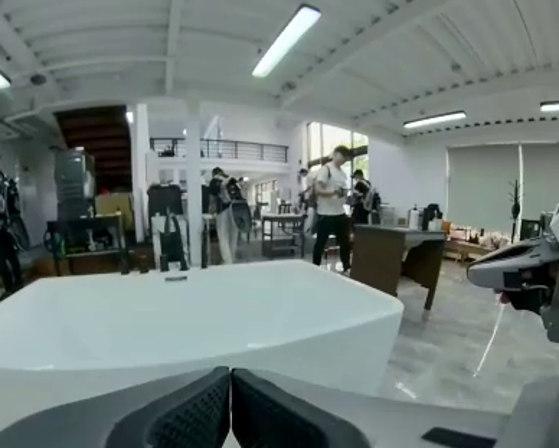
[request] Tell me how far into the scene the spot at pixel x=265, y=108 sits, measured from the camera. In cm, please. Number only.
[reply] 352.7
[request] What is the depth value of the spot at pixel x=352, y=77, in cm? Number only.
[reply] 295.8
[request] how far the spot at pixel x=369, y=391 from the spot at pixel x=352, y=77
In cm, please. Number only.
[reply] 362.2
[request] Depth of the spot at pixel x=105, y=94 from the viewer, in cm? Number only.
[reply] 224.7
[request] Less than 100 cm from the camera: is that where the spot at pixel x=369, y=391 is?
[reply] yes
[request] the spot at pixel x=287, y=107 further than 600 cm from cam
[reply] no
